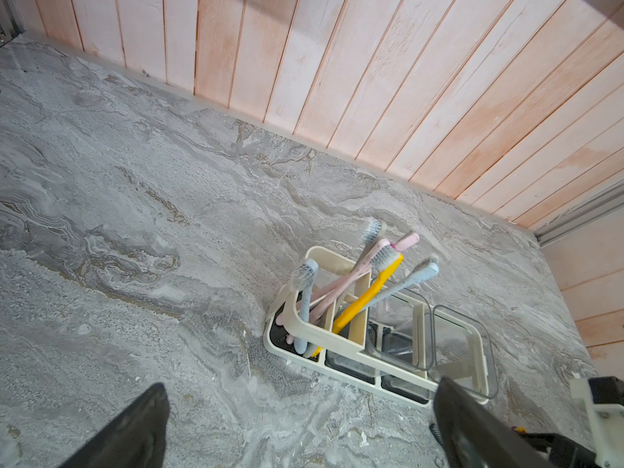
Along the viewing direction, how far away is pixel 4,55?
36.6 centimetres from the camera.
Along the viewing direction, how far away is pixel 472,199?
65.3 centimetres from the camera.
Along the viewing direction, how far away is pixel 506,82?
45.9 centimetres from the camera.
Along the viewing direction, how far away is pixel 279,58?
44.3 centimetres from the camera.
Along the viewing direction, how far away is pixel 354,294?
26.8 centimetres from the camera.
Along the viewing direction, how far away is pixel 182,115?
43.7 centimetres from the camera.
